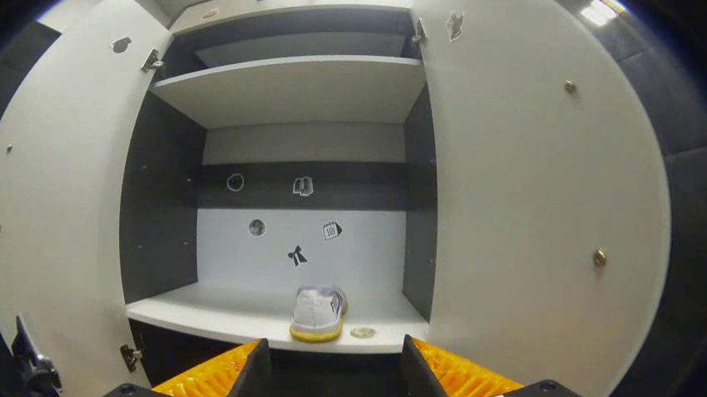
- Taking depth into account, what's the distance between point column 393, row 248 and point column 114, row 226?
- That's roughly 54.1 cm.
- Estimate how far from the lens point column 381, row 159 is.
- Looks like 58.8 cm.
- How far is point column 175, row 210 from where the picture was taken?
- Close to 46.6 cm.
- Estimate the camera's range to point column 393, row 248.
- The depth is 56.3 cm.
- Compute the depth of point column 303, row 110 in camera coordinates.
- Close to 53.0 cm.
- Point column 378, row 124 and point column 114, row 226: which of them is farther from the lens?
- Point column 378, row 124 is more distant.
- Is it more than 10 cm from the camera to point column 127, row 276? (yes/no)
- Yes
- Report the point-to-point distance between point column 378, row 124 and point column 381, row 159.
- Roughly 9.6 cm in a straight line.
